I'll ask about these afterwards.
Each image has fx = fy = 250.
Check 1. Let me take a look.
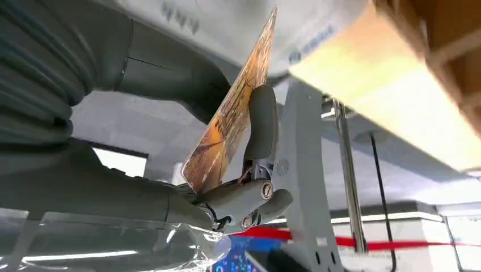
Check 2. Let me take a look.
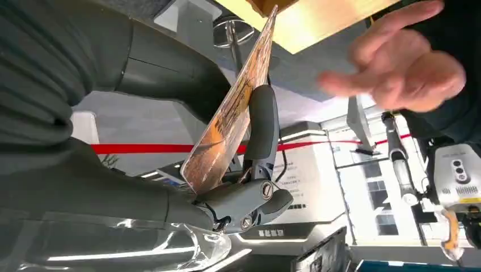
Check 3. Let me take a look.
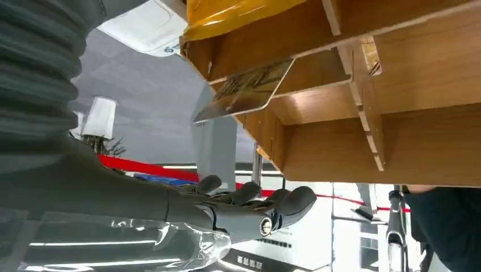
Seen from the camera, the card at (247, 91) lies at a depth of 0.14m.
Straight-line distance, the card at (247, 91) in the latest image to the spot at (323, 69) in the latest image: 0.05m.
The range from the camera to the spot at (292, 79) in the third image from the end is 1.35m.
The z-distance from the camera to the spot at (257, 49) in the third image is 0.16m.
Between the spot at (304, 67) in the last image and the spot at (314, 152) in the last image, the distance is 0.11m.
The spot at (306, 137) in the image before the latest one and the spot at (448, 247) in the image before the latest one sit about 3.92m from each other.
